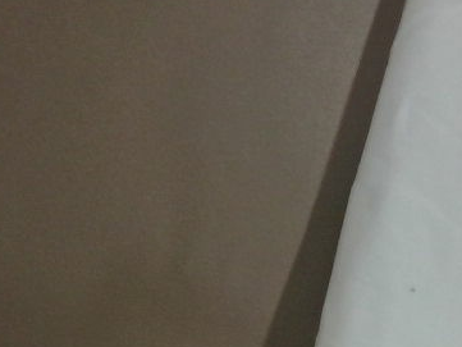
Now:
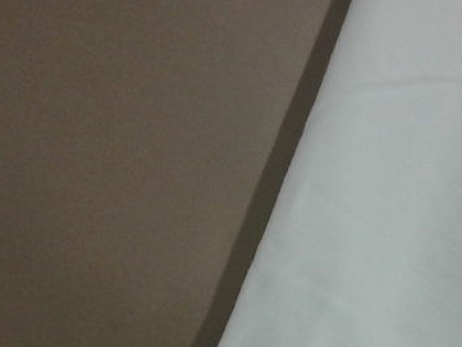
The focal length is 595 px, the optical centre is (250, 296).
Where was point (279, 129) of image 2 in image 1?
[377, 43]
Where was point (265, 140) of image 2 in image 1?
[365, 53]
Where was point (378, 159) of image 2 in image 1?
out of view
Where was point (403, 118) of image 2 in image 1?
out of view
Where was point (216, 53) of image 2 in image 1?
out of view
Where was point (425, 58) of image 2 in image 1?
out of view
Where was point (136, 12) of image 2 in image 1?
out of view
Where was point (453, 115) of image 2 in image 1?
out of view
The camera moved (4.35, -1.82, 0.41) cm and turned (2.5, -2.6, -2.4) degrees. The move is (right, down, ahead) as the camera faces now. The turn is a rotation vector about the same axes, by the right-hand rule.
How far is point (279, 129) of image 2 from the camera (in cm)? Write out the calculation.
In image 1: (377, 43)
Lens distortion: small
Without the rotation = (377, 43) rotated by (-2.5, 2.6, 2.4) degrees = (413, 77)
Parallax in x = 413 − 279 = 134 px
Pixels from centre = 413 − 250 = 163 px
Depth = (focal length × move right − pixels from centre × move ahead) ÷ parallax = (595 × 4.35 − 163 × 0.41) ÷ 134 = (2588.25 − 66.83) ÷ 134 = 2521.42 ÷ 134 = 18.8 cm
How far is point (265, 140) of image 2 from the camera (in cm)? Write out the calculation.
In image 1: (365, 53)
Lens distortion: small
Without the rotation = (365, 53) rotated by (-2.5, 2.6, 2.4) degrees = (401, 86)
Parallax in x = 401 − 265 = 136 px
Pixels from centre = 401 − 250 = 151 px
Depth = (focal length × move right − pixels from centre × move ahead) ÷ parallax = (595 × 4.35 − 151 × 0.41) ÷ 136 = (2588.25 − 61.91) ÷ 136 = 2526.34 ÷ 136 = 18.6 cm
